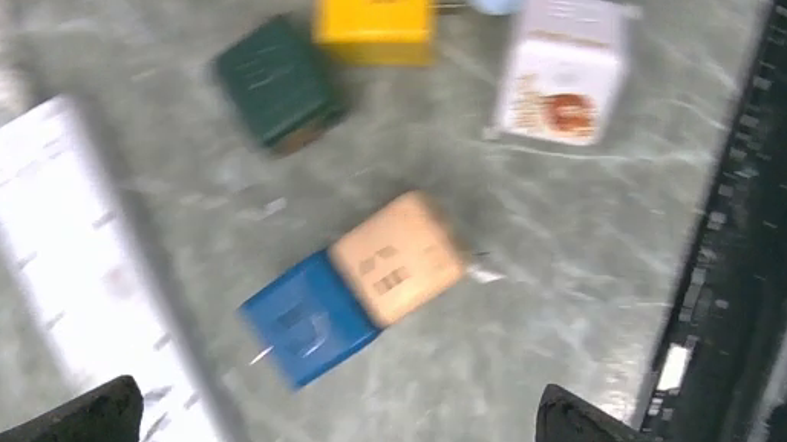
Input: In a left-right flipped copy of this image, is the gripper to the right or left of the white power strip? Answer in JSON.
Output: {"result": "left"}
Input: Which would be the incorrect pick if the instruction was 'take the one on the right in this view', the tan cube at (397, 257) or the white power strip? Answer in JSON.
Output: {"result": "the white power strip"}
